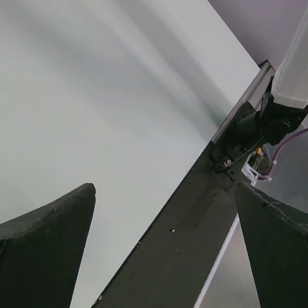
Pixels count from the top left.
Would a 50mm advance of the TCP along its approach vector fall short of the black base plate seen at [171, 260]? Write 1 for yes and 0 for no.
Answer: 0
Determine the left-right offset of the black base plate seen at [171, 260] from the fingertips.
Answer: For the black base plate seen at [171, 260]: 8mm right.
